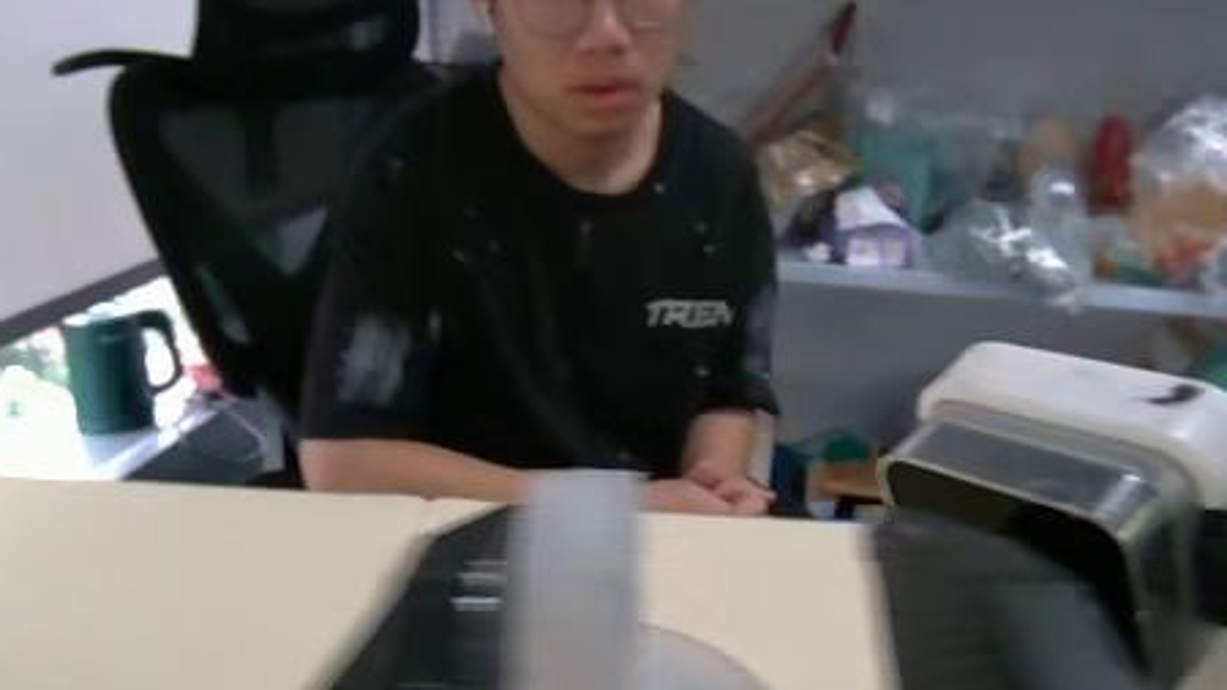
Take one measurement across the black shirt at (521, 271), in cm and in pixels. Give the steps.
True size ~ 40.4 cm
Edges: (333, 246), (773, 306)
Size in the image = sqrt((773 - 333)**2 + (306 - 246)**2) = 444 px
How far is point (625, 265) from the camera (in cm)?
92.0
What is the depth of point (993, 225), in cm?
143.5
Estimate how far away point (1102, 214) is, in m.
1.457
